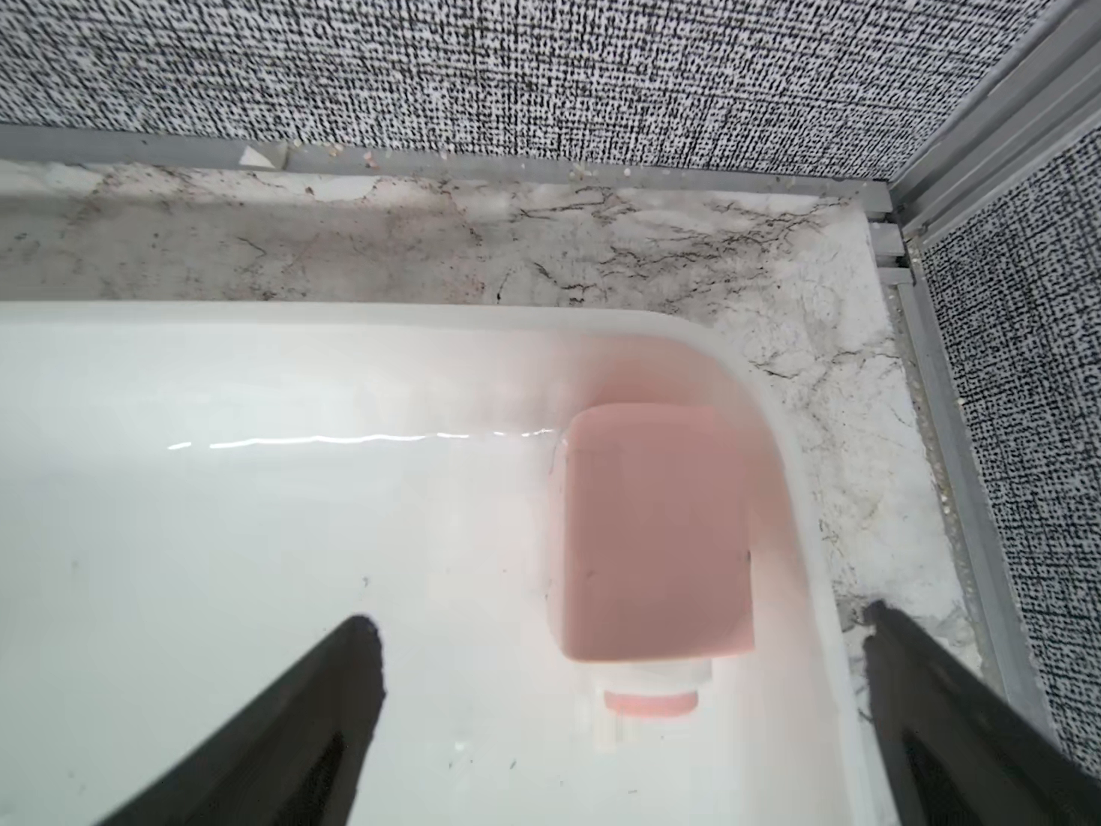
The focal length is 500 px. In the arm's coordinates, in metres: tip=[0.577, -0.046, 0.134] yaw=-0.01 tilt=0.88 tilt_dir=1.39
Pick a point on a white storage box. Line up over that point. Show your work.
White storage box: at (154, 331)
Going straight down, the gripper lands at: (597, 635)
Error right in the picture ≈ -0.121 m
Error up in the picture ≈ 0.068 m
Picture right, in the arm's axes = (cos(yaw), sin(yaw)) = (cos(-0.01), sin(-0.01)) = (1.000, -0.010)
Picture up, in the arm's axes = (-sin(yaw), cos(yaw)) = (0.010, 1.000)
Move = error right × picture right + error up × picture up = -0.121 × (1.000, -0.010) + 0.068 × (0.010, 1.000) = (-0.120, 0.069) m
New position = tip + move = (0.577, -0.046) + (-0.120, 0.069) = (0.457, 0.023) m
Length of the move = √((-0.120)² + 0.069²) = 0.138 m
Lined up before moving (within 0.02 m)? 0.138 ≥ 0.02, so no
